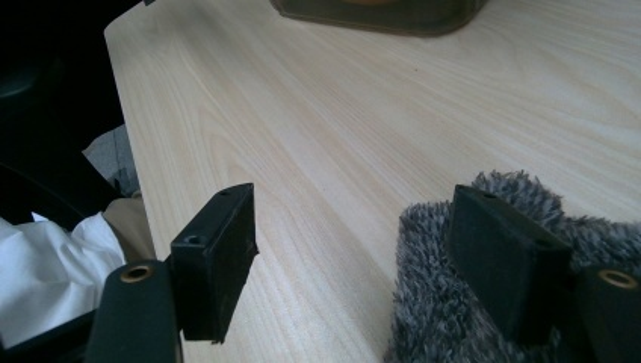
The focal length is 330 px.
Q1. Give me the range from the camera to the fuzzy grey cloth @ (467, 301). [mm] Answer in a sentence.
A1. The distance from the camera to the fuzzy grey cloth @ (467, 301) is 115 mm.

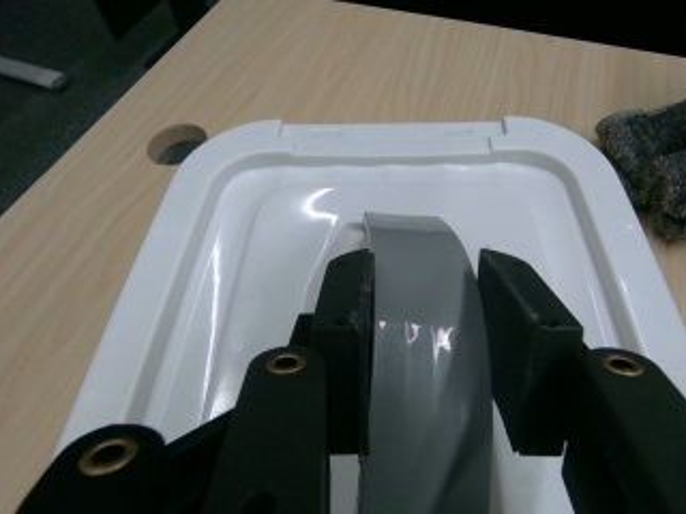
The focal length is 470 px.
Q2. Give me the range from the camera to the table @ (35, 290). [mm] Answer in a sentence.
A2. The distance from the camera to the table @ (35, 290) is 329 mm.

